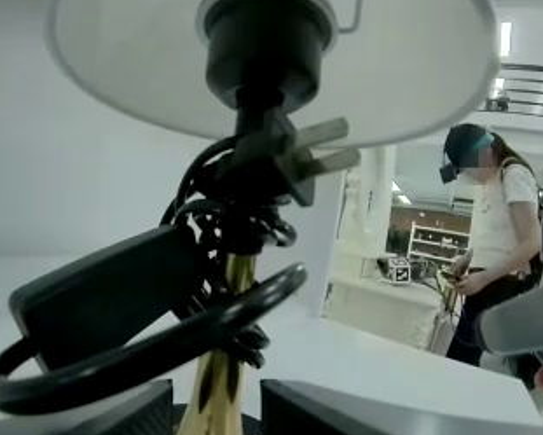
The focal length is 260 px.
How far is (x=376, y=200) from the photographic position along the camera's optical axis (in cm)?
164.7

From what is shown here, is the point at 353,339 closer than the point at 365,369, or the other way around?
the point at 365,369

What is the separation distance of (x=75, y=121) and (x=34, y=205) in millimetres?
140

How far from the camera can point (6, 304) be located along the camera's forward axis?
0.224m

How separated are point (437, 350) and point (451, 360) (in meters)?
1.001

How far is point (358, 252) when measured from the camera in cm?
110.9

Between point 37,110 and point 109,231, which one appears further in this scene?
point 109,231

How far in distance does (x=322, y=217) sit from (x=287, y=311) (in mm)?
190

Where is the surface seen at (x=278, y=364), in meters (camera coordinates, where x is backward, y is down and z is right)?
(-0.293, 0.177, 0.013)

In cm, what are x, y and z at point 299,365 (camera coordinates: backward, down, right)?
(-29.8, 18.2, 4.0)

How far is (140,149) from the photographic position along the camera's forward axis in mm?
411

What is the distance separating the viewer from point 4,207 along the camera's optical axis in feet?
0.790

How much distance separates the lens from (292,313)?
47.8 cm

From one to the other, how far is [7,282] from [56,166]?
17.7 centimetres

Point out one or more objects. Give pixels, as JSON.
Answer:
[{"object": "black cord", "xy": [121, 372]}, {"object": "person", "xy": [503, 236]}]

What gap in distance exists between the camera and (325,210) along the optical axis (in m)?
0.508

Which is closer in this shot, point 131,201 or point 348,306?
point 131,201

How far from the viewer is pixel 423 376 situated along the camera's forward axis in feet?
1.021
